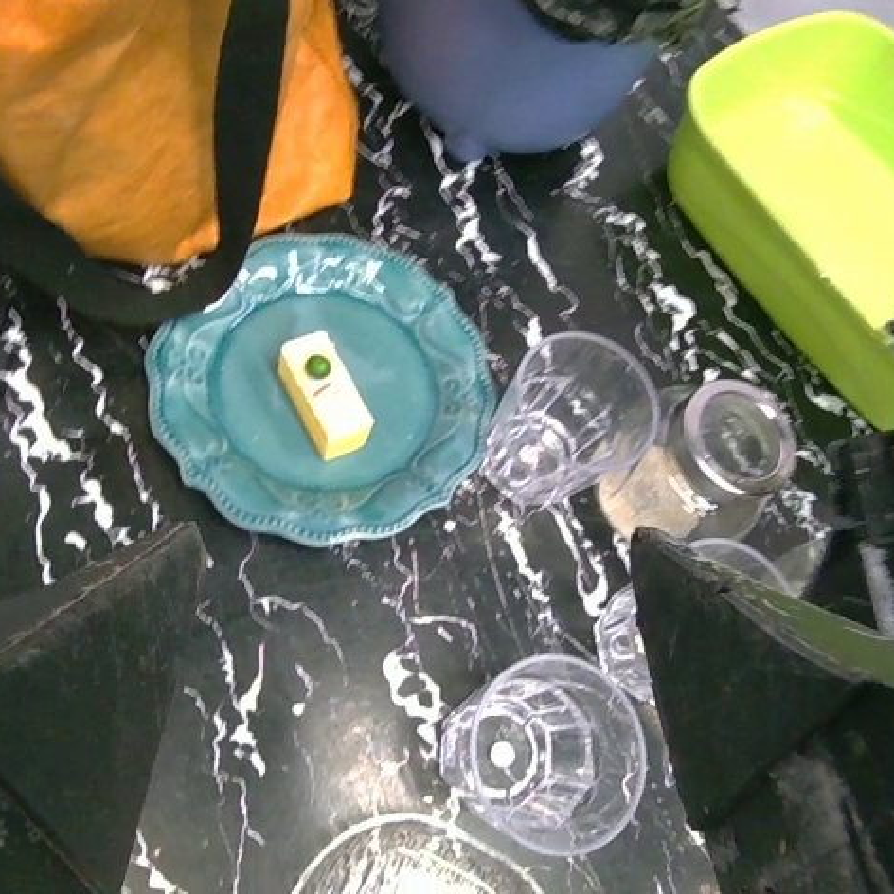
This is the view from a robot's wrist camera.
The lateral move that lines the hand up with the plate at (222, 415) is 12 centimetres to the left.
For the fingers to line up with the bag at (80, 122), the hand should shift 14 centimetres to the left.
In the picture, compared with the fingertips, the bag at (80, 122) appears higher.
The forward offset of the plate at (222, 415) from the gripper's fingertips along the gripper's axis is 21 centimetres.
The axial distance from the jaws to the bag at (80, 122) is 21 centimetres.
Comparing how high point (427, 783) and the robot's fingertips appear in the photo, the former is lower.
